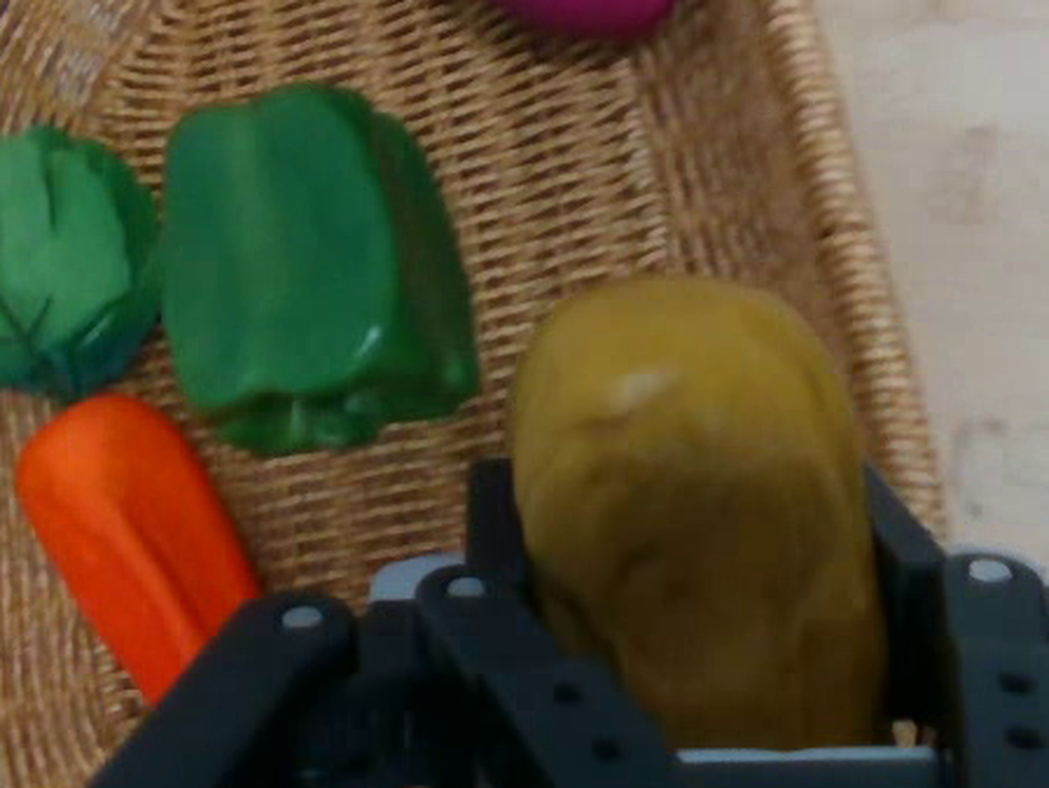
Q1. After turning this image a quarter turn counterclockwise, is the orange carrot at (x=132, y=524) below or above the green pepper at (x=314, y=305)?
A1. below

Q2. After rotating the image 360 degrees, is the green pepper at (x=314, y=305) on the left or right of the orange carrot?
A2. right

